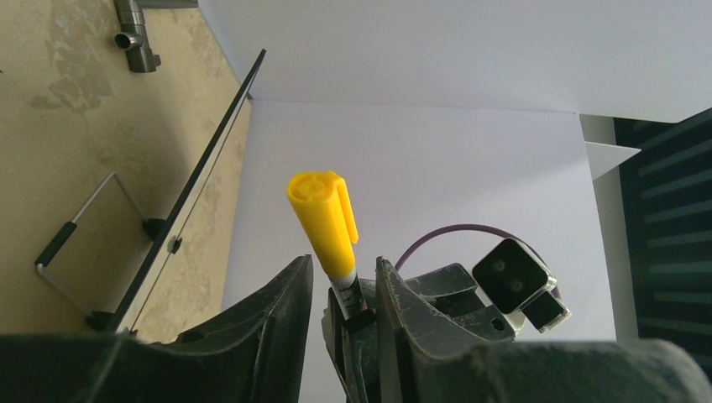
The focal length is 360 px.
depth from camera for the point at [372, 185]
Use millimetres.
About 948 millimetres from the camera.
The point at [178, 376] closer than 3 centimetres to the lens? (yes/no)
no
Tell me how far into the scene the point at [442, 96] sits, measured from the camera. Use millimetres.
Approximately 954 millimetres.
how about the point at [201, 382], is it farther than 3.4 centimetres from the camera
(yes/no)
yes
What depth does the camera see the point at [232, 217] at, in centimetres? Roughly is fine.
89 centimetres, roughly.
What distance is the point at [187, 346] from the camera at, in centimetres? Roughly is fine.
Around 6 centimetres.
